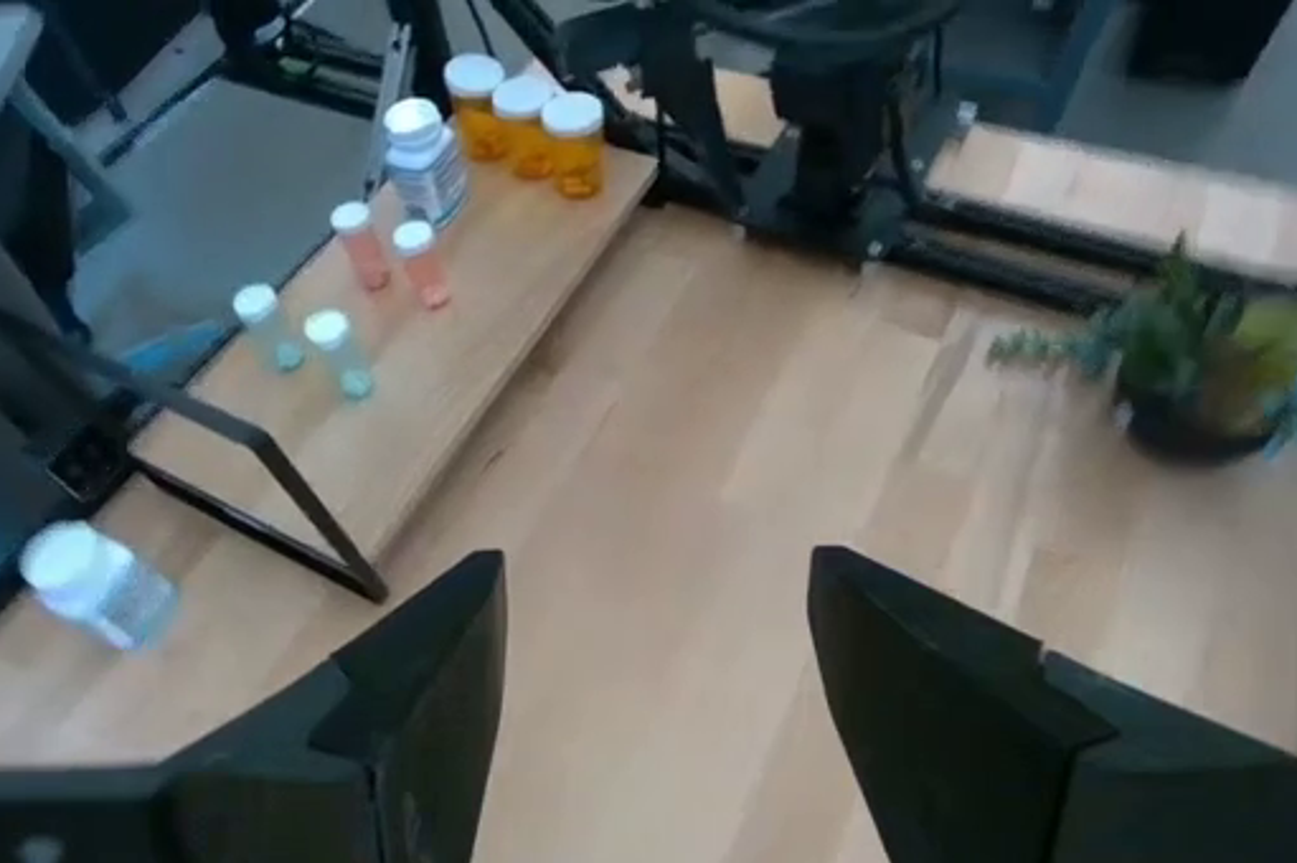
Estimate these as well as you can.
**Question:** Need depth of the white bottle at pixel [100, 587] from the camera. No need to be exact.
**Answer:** 18 inches

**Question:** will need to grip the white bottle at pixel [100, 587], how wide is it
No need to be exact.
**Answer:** 2 inches

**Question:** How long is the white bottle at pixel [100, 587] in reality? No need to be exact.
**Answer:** 4 inches

